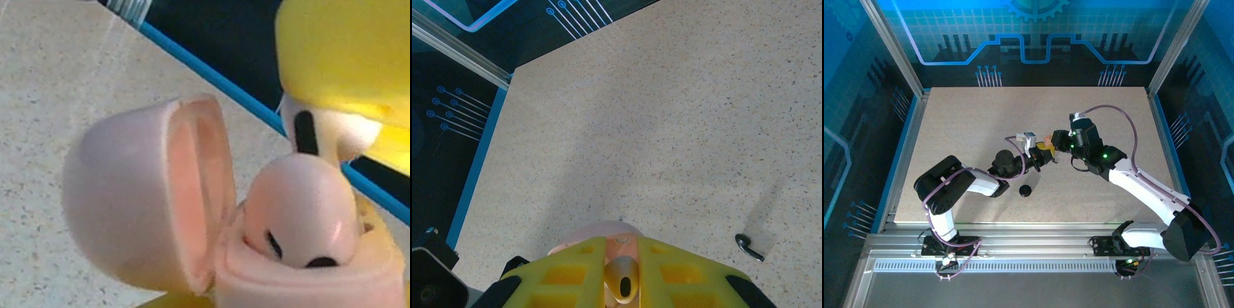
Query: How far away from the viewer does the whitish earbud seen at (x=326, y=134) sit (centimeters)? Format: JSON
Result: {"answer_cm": 8.0}
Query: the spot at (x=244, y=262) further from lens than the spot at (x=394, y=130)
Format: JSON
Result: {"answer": false}
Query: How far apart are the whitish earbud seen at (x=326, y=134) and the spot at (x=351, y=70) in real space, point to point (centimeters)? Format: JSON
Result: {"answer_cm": 1.1}
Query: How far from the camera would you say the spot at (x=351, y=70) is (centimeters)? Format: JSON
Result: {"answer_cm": 7.2}
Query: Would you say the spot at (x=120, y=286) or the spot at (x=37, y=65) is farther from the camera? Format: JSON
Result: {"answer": "spot at (x=37, y=65)"}
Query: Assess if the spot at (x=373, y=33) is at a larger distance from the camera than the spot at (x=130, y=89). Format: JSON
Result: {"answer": false}
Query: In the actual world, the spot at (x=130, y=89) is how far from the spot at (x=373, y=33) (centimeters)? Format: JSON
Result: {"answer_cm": 52.9}
